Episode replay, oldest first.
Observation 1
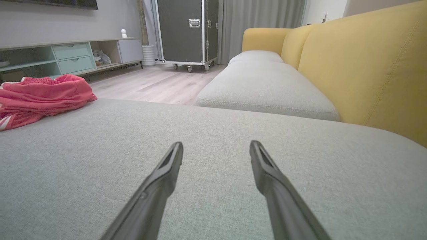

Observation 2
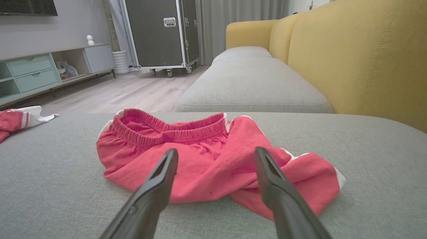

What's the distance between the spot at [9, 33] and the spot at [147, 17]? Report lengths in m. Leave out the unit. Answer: 1.44
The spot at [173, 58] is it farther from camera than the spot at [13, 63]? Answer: yes
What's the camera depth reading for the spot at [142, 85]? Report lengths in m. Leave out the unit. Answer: 2.42
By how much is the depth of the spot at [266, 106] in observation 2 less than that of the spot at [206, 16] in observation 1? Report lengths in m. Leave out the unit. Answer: 1.67
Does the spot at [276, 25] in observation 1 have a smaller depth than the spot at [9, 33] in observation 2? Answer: no
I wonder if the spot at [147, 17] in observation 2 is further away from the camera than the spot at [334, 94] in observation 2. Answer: yes
